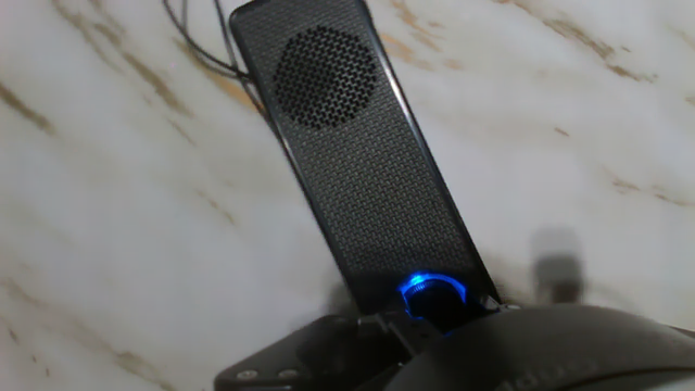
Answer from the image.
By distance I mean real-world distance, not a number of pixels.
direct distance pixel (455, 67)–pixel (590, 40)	3 in
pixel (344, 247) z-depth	9 in
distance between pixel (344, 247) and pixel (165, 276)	5 in
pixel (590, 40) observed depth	11 in
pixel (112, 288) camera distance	11 in
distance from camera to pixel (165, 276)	11 in
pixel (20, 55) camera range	11 in
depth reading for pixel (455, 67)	11 in
